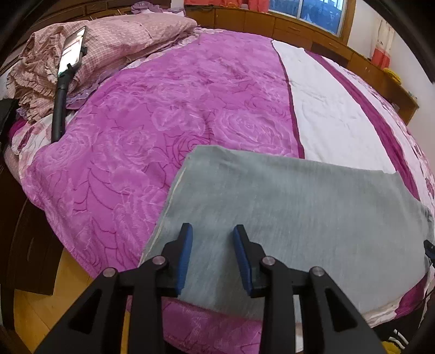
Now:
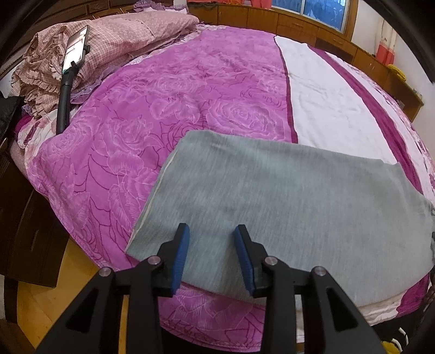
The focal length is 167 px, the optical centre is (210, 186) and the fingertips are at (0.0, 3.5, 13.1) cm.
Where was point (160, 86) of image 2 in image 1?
[161, 93]
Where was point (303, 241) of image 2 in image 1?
[313, 258]
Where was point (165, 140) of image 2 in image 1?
[170, 154]
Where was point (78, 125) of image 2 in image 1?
[75, 133]
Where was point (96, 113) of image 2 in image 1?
[94, 121]
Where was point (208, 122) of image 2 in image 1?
[215, 135]
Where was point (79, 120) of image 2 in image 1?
[76, 128]
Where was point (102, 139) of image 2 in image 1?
[102, 151]
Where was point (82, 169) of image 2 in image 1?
[81, 185]
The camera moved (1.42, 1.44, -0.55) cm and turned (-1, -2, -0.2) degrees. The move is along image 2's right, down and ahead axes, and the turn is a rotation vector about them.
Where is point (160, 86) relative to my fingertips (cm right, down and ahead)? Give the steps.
Match in image 1: (161, 93)
Lens distortion: too large to triangulate
Depth by eye ≈ 24.7 cm
Right of the camera ≈ -8.7 cm
Down from the camera ≈ -17.5 cm
Offset = (right, down, depth) - fingertips = (-8.7, -17.5, 24.7) - (0.0, 3.5, 13.1) = (-8.7, -21.0, 11.6) cm
Is that point where the fingertips would close? no
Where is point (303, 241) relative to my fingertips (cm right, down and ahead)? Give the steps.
Match in image 1: (313, 258)
Lens distortion: too large to triangulate
Depth by eye ≈ 11.3 cm
Right of the camera ≈ 7.4 cm
Down from the camera ≈ 4.4 cm
Offset = (right, down, depth) - fingertips = (7.4, 4.4, 11.3) - (0.0, 3.5, 13.1) = (7.4, 0.9, -1.8) cm
Is that point where the fingertips would close? no
